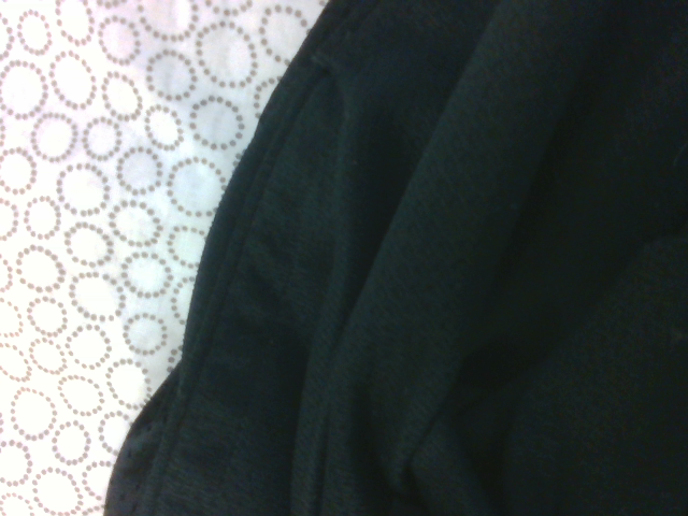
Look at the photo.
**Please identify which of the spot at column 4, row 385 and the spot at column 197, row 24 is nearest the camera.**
the spot at column 197, row 24

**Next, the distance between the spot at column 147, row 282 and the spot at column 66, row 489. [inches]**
3.0 in

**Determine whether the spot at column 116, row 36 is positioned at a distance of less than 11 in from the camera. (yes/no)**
yes

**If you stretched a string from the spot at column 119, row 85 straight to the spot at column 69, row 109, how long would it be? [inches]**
0.7 in

